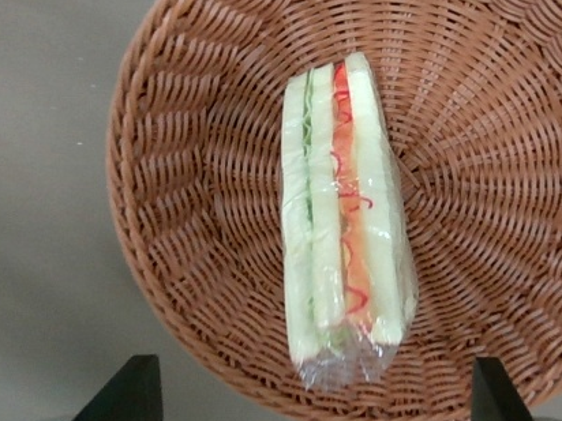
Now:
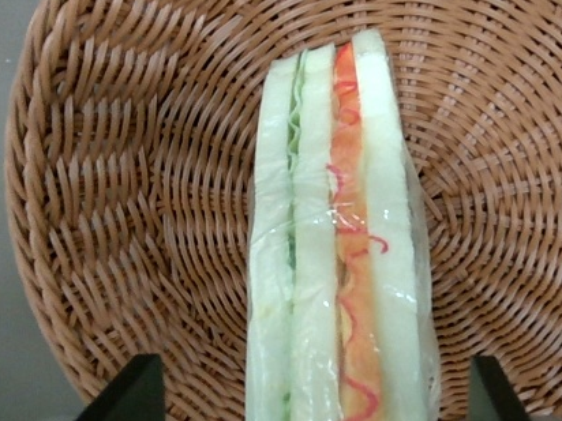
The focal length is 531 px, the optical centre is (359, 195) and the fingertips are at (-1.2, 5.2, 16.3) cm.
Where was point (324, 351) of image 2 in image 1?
[332, 267]
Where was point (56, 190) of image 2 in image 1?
[141, 179]
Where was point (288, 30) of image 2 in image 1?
[299, 54]
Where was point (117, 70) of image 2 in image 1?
[179, 91]
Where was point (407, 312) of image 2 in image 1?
[385, 244]
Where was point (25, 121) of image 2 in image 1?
[119, 131]
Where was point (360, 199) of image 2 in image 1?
[353, 173]
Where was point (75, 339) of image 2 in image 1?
[160, 286]
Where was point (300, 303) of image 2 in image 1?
[316, 241]
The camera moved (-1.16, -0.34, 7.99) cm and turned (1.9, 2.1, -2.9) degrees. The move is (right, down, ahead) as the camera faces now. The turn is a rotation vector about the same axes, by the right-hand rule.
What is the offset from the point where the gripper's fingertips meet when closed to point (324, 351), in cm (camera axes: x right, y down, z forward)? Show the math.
Match in image 1: (332, 267)
Lens distortion: small
Corrected for the turn = (332, 267) rotated by (-1.9, -2.1, 2.9) degrees = (308, 283)
Parallax in y = 283 - 351 = -68 px
Pixels from centre = 283 - 195 = 88 px
Depth = (focal length * move down - pixels from centre * move ahead) / parallax = (531 * (-0.34) - 88 * 7.99) / (-68) = (-180.54 - 703.12) / (-68) = -883.66 / (-68) = 13.0 cm
Right of the camera = (x - centre x) * depth / focal length = (324 - 359) * 13.0 / 531 = -0.9 cm
Down from the camera = (y - centre y) * depth / focal length = (351 - 195) * 13.0 / 531 = 3.8 cm
Offset = (right, down, depth) - fingertips = (-0.9, 3.8, 13.0) - (-1.2, 5.2, 16.3) = (0.3, -1.4, -3.3) cm
Is that point where the fingertips would close? no
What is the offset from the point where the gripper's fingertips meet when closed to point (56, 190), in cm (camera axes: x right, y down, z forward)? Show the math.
Match in image 1: (141, 179)
Lens distortion: small
Corrected for the turn = (141, 179) rotated by (-1.9, -2.1, 2.9) degrees = (119, 185)
Parallax in x = 119 - 56 = 63 px
Pixels from centre = 119 - 359 = -240 px
Depth = (focal length * move right - pixels from centre * move ahead) / parallax = (531 * (-1.16) - (-240) * 7.99) / 63 = (-615.96 - (-1917.6)) / 63 = 1301.64 / 63 = 20.7 cm
Right of the camera = (x - centre x) * depth / focal length = (56 - 359) * 20.7 / 531 = -11.8 cm
Down from the camera = (y - centre y) * depth / focal length = (190 - 195) * 20.7 / 531 = -0.2 cm
Offset = (right, down, depth) - fingertips = (-11.8, -0.2, 20.7) - (-1.2, 5.2, 16.3) = (-10.6, -5.4, 4.4) cm
Is that point where the fingertips would close? no
